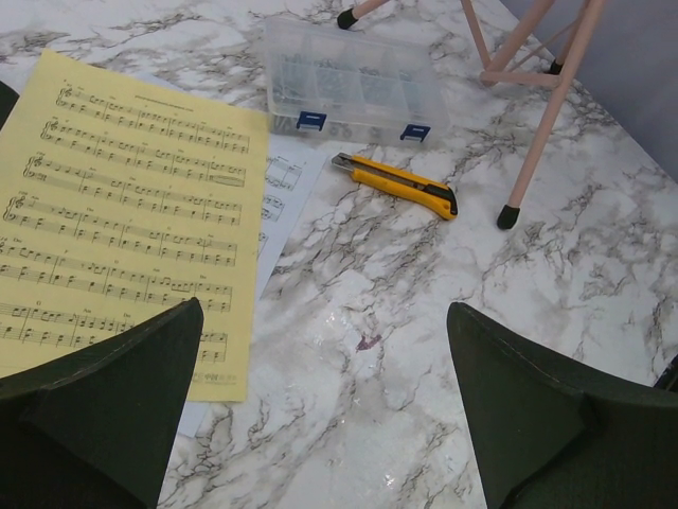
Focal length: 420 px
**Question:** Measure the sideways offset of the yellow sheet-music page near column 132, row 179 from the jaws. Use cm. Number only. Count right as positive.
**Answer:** -17.5

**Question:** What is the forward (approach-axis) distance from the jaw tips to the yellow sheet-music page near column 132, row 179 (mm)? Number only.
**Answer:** 202

